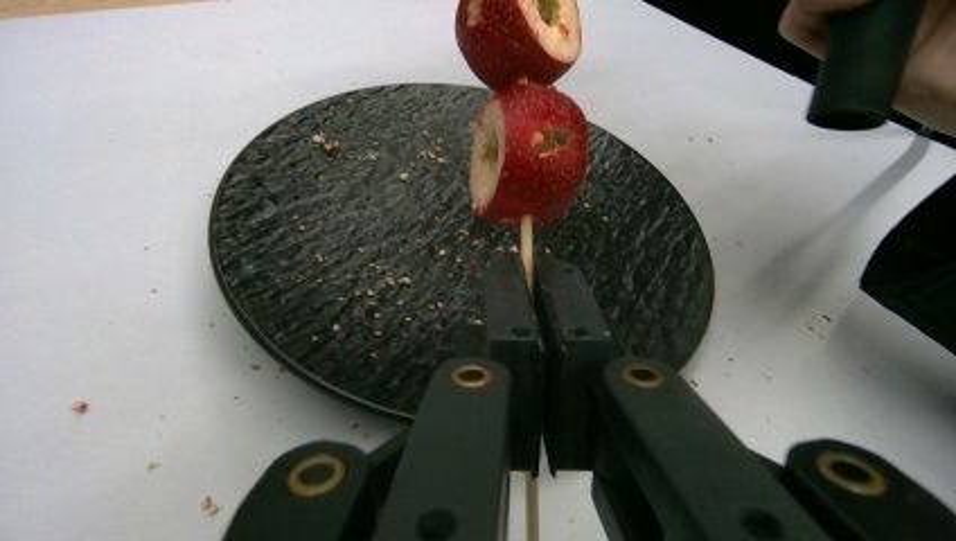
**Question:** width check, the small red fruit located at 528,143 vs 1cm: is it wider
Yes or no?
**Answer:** yes

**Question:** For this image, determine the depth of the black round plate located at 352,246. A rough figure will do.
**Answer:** ~20cm

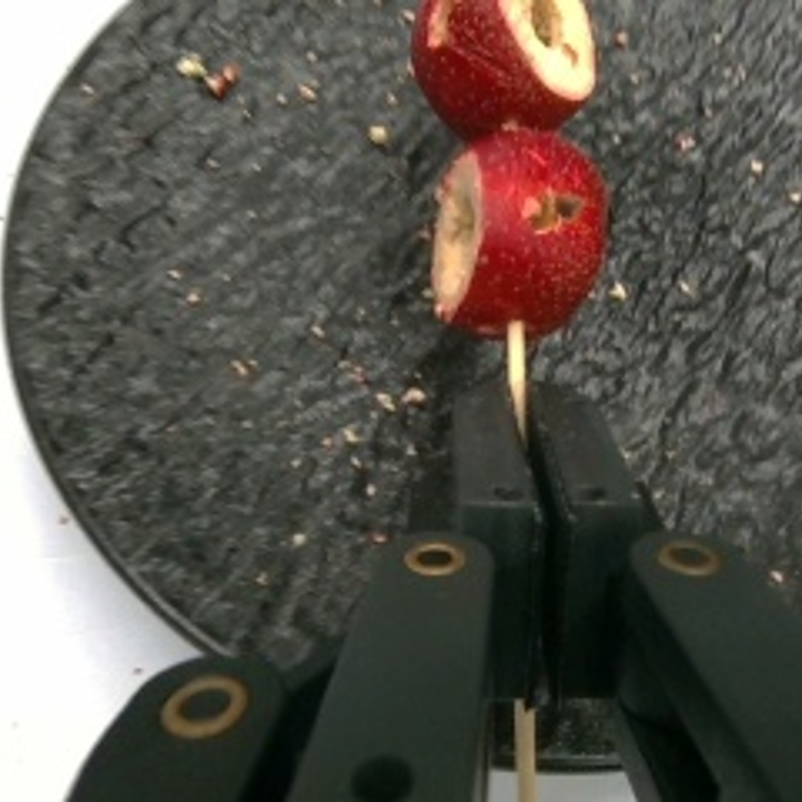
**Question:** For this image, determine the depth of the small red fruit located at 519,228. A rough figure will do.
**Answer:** ~9cm

